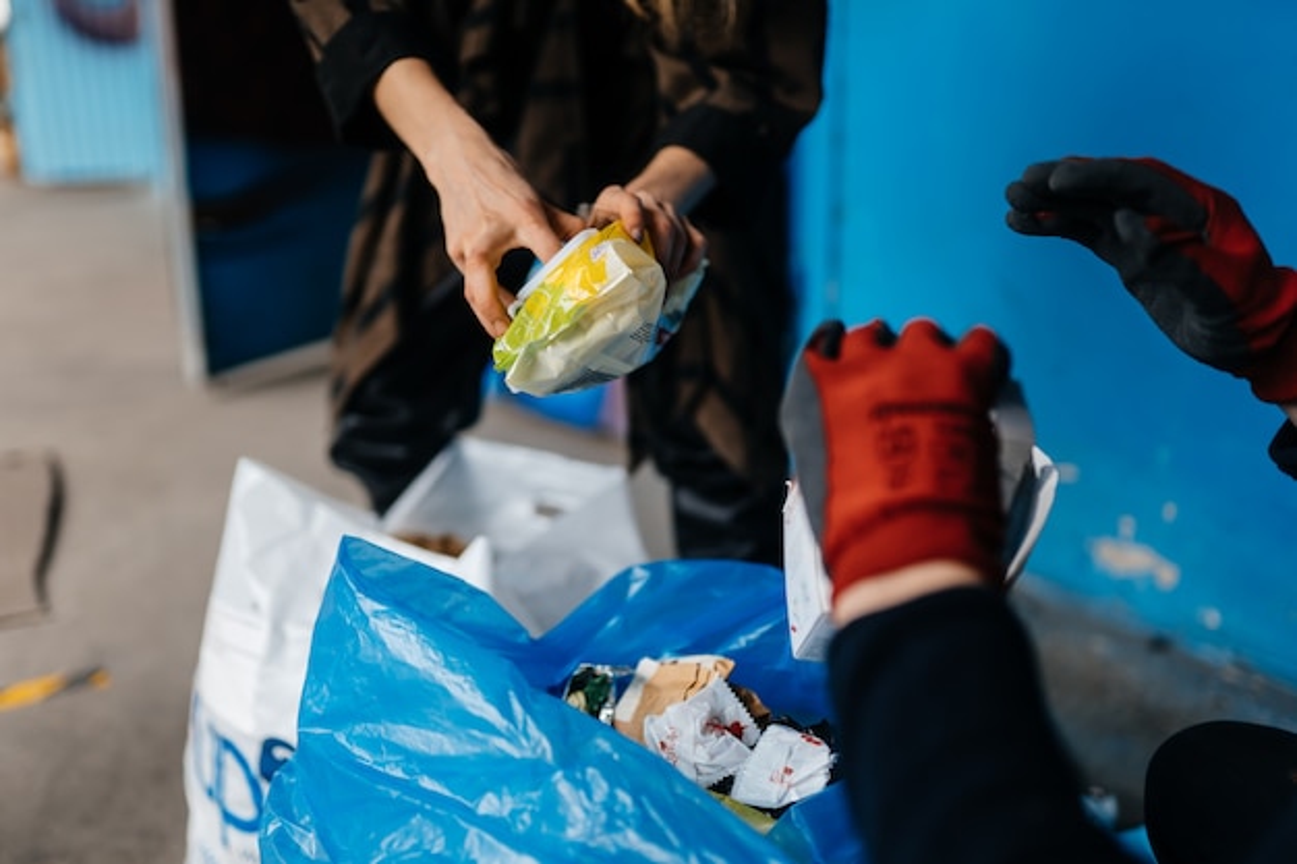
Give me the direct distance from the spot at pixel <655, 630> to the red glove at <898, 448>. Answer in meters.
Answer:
0.446
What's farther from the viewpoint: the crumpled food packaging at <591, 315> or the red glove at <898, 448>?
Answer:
crumpled food packaging
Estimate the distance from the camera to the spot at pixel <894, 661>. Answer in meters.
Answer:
0.974
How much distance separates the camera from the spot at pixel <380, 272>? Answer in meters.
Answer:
1.766
